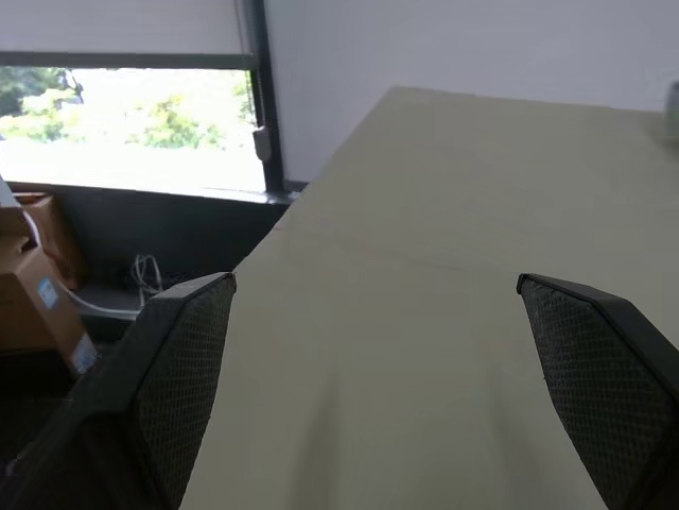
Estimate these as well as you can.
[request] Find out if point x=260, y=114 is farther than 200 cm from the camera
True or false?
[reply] false
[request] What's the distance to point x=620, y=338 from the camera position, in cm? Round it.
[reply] Point x=620, y=338 sits about 7 cm away.
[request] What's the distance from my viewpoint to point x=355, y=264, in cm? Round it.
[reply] Close to 30 cm.
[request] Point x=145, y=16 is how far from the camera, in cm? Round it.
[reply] 87 cm or so.
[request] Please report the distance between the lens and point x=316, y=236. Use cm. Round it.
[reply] 33 cm, roughly.
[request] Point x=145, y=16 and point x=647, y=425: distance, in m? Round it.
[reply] ~1.06 m
